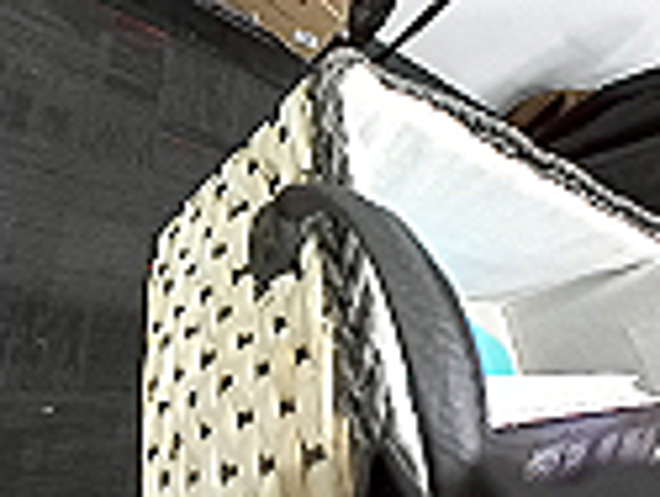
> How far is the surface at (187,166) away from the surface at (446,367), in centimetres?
Best guess: 108.0 centimetres.
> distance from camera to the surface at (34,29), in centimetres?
The camera is 96.2 centimetres from the surface at (34,29).
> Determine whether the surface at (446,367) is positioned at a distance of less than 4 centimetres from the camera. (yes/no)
No
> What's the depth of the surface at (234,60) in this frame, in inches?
That's 51.9 inches.
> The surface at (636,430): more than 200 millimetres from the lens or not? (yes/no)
Yes
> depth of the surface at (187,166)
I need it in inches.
The camera is 42.7 inches from the surface at (187,166).
